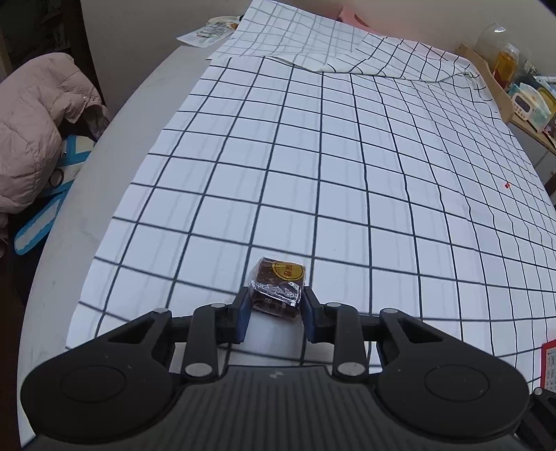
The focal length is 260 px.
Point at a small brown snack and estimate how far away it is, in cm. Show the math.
Location: (277, 282)
Edge pixels: (270, 313), (280, 261)
Apparent span = sqrt((280 - 270)^2 + (313 - 261)^2) = 53 px
Actual span: about 3.1 cm
Distance from the camera = focal length * actual span / apparent span = 260 * 3.1 / 53 = 15.2 cm
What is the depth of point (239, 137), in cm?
25.0
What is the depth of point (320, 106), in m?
0.30
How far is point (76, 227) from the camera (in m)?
0.18
